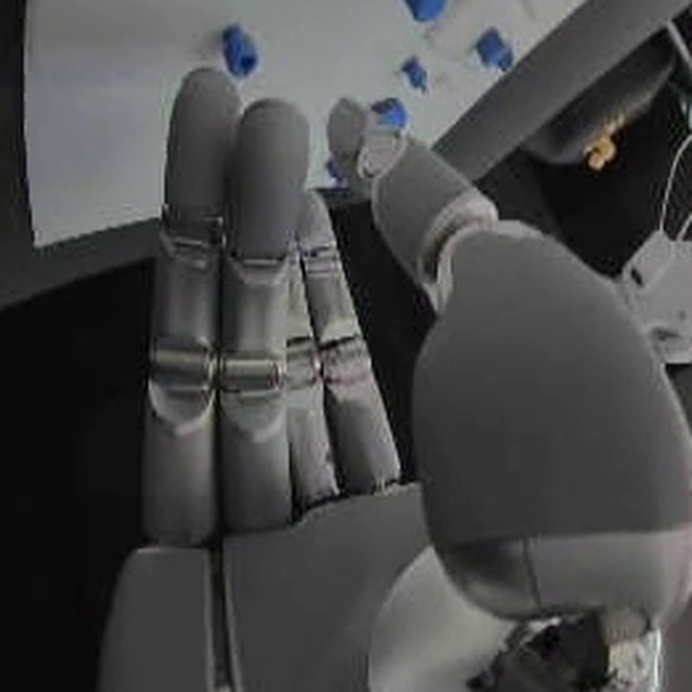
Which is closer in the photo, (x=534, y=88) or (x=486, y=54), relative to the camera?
(x=486, y=54)

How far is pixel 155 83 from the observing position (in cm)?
12.6

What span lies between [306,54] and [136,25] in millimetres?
93

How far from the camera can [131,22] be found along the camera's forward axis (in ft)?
0.31

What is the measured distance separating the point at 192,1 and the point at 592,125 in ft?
5.07

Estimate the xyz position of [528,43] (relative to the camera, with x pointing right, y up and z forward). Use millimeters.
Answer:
(172, 232, 260)

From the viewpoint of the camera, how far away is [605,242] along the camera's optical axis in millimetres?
2432

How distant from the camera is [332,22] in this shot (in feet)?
0.49

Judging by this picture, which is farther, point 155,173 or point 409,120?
point 409,120

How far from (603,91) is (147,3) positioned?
153.4 cm

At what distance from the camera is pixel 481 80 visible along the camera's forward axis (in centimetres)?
29.1

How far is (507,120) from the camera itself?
46.4 cm

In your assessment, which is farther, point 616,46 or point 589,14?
point 616,46

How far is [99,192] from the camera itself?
0.16 m

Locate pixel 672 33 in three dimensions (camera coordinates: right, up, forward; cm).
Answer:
(99.7, 75.8, 61.1)

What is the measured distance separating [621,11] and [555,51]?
0.11 meters

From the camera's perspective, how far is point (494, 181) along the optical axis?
1.76m

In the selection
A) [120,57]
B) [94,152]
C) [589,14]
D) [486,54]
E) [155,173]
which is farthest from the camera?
[589,14]

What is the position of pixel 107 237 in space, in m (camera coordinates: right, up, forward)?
(-0.165, 0.053, 0.212)

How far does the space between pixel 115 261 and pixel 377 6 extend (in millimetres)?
228

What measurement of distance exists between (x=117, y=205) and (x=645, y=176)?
3.22 meters

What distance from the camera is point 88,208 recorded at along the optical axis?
164mm

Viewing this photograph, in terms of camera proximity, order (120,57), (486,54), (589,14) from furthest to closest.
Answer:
(589,14) → (486,54) → (120,57)
